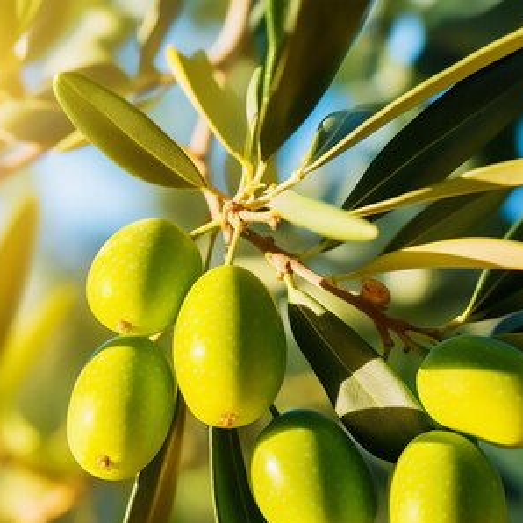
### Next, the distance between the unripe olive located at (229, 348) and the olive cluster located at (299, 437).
1.9 cm

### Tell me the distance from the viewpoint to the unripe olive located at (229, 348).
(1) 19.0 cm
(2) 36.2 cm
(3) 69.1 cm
1

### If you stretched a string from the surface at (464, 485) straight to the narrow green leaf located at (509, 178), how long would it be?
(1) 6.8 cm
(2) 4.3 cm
2

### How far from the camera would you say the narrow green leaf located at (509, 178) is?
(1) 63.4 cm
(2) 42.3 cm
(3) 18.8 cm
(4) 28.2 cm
3

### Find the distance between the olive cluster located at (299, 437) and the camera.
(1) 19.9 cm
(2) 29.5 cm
1

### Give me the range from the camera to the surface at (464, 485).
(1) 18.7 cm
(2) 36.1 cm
1

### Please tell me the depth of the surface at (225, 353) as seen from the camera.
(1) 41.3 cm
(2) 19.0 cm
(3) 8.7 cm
2

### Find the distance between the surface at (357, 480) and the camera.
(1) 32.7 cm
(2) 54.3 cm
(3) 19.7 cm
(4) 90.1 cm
3

